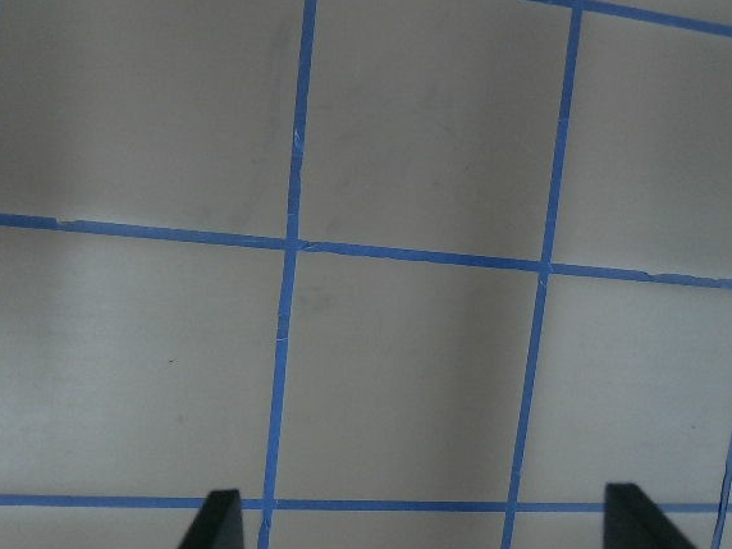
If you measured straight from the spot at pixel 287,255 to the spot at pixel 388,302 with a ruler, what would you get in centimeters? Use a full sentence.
The spot at pixel 287,255 and the spot at pixel 388,302 sit about 9.9 centimetres from each other.
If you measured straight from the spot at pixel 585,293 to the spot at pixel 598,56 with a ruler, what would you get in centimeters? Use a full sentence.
The spot at pixel 585,293 and the spot at pixel 598,56 sit about 21.6 centimetres from each other.
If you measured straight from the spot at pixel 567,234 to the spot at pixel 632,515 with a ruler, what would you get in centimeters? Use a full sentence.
The spot at pixel 567,234 and the spot at pixel 632,515 sit about 45.2 centimetres from each other.
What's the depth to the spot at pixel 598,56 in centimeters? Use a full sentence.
Relative to the camera, the spot at pixel 598,56 sits at a depth of 53.7 centimetres.
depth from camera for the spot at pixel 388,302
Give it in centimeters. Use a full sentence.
In this image, the depth of the spot at pixel 388,302 is roughly 53.4 centimetres.
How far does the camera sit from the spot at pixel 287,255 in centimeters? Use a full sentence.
The range from the camera to the spot at pixel 287,255 is 51.6 centimetres.
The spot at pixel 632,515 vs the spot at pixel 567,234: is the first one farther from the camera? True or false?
false
